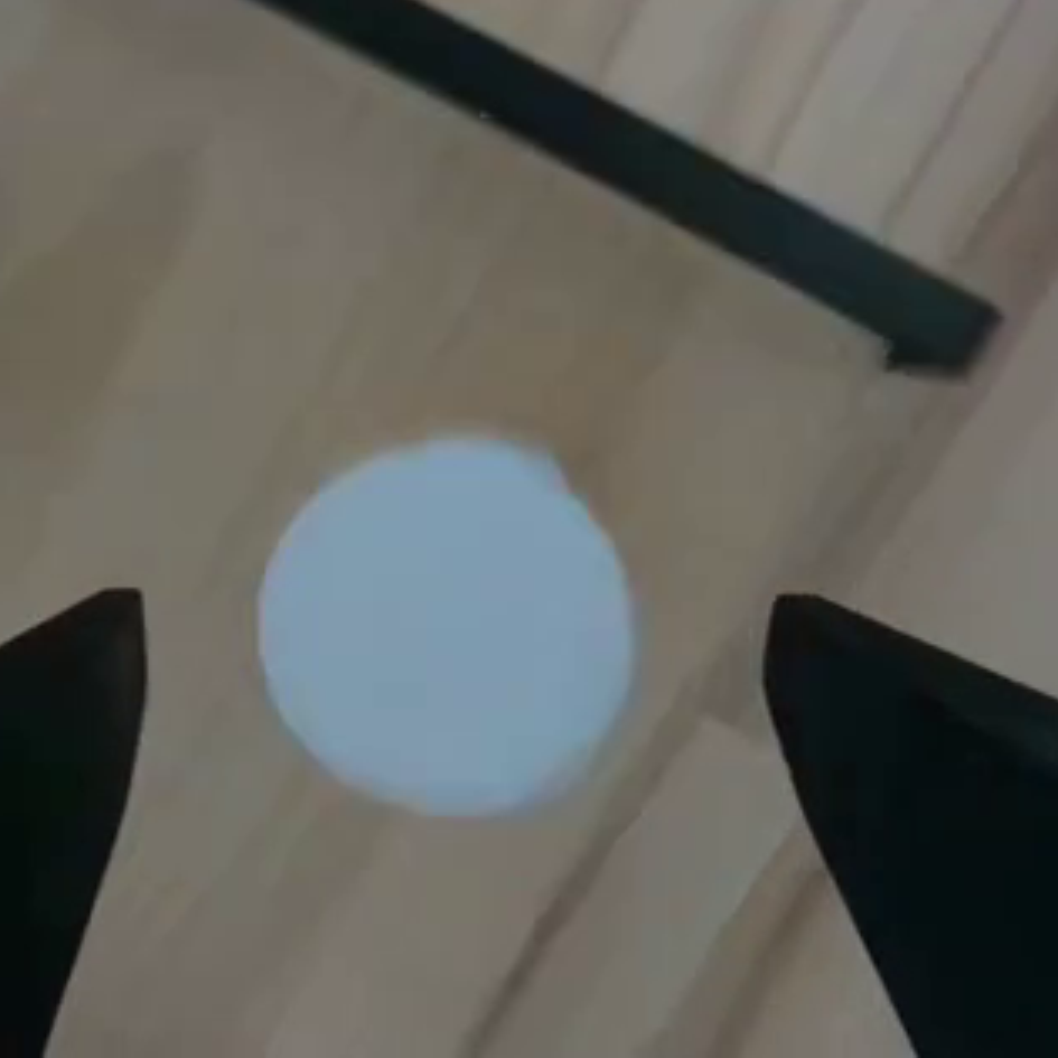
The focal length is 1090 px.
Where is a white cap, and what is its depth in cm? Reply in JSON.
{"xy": [441, 623], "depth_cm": 12.8}
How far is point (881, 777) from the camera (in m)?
0.09
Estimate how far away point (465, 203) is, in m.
0.19
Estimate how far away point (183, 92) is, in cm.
19.2
